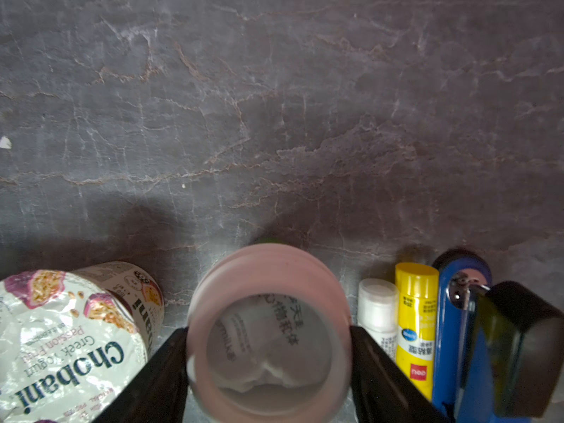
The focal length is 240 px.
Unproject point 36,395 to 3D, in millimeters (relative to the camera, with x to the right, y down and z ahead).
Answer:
(-130, 91, 118)

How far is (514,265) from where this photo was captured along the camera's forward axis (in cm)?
19.0

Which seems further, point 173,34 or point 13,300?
point 173,34

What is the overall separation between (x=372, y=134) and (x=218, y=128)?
0.108 meters

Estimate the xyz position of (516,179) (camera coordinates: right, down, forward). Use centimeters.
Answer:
(16.7, -2.1, 18.2)

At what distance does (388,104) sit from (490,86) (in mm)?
71

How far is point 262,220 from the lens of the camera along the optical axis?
17.2 centimetres

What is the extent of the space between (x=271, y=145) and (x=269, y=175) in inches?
0.78

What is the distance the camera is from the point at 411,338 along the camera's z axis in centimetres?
16.2

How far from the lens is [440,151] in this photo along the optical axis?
0.175 m

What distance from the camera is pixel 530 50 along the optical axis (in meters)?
0.172

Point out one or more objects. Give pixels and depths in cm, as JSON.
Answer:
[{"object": "yellow glue stick", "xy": [416, 322], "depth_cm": 16.1}, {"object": "foil-lidded Chobani cup", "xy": [53, 348], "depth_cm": 11.6}, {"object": "white glue stick", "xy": [378, 311], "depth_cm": 16.1}]

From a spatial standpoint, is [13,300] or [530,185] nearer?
[13,300]

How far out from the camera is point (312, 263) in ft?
0.316

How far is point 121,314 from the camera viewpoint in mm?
113

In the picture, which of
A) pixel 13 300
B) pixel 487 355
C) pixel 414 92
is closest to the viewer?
pixel 13 300

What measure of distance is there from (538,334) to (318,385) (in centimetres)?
12.2

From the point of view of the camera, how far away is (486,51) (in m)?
0.170
